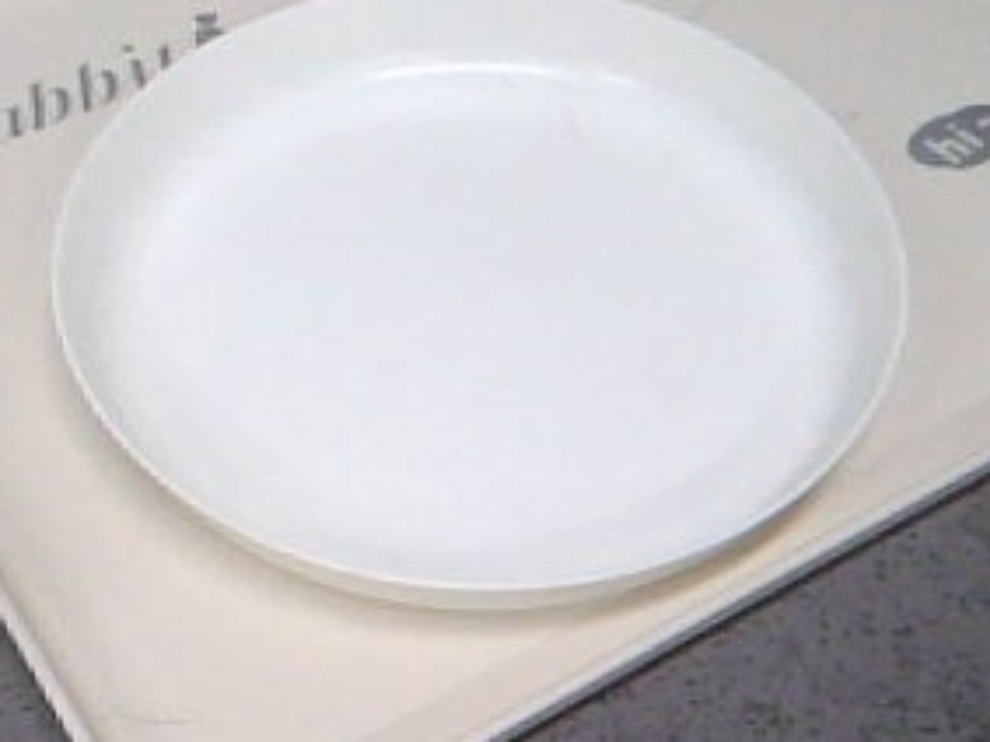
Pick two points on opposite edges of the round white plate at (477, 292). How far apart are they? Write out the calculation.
Physical size ≈ 18.2 cm
Edges: (54, 294), (904, 294)
Apparent size = 904 − 54 = 850 px
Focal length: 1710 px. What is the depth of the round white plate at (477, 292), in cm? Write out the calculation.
Distance from the camera = focal length × physical size ÷ apparent size = 1710 × 18.2 ÷ 850 = 36.6 cm
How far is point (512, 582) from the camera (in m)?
0.329
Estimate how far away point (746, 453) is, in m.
0.357
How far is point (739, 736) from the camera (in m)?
0.325
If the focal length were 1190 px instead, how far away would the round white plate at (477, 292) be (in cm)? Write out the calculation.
Distance from the camera = focal length × physical size ÷ apparent size = 1190 × 18.2 ÷ 850 = 25.5 cm
